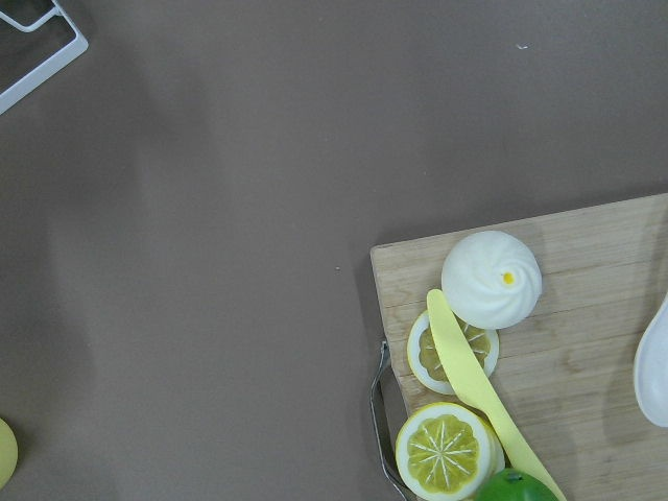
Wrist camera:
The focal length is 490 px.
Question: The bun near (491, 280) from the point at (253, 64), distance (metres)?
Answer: 0.216

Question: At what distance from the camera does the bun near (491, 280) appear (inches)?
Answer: 10.9

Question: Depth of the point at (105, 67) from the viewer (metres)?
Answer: 0.337

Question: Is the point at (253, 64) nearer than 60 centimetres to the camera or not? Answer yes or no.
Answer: yes

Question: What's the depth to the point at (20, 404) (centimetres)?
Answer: 32.5

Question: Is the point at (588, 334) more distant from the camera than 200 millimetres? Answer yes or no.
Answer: yes

